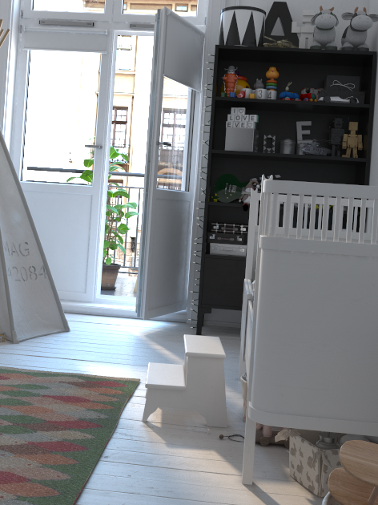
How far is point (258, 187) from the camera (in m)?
4.299
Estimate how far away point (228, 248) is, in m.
4.234
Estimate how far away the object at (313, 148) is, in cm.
418.0
